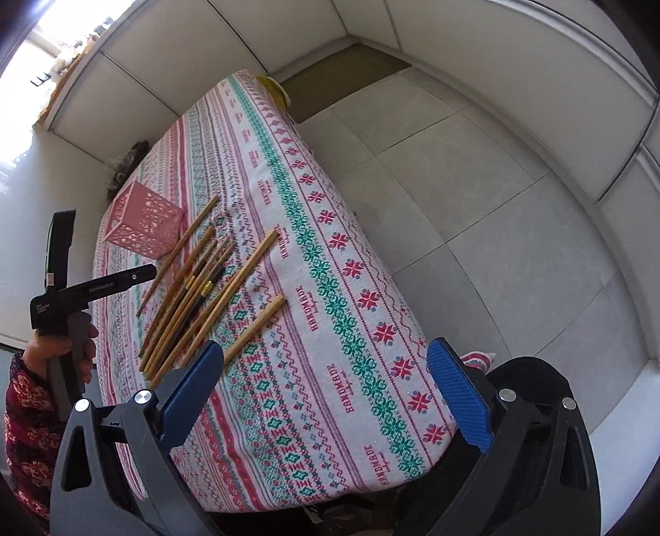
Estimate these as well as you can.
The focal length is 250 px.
[INFO] the tiled floor at 474,186 range from camera: 18.7 in
[INFO] distance between the spot at pixel 210,453 and the spot at pixel 130,296: 12.0 in
[INFO] the spot at pixel 411,70 vs the spot at pixel 130,296 depth delta: 11.4 in
[INFO] dist the spot at pixel 175,450 to the tiled floor at 474,186: 28.4 in
[INFO] range the spot at pixel 394,340 to the spot at pixel 411,70: 36.3 in
[INFO] the spot at pixel 210,453 distance from viewpoint: 8.0 in
[INFO] the spot at pixel 441,426 depth (from camera): 5.5 in
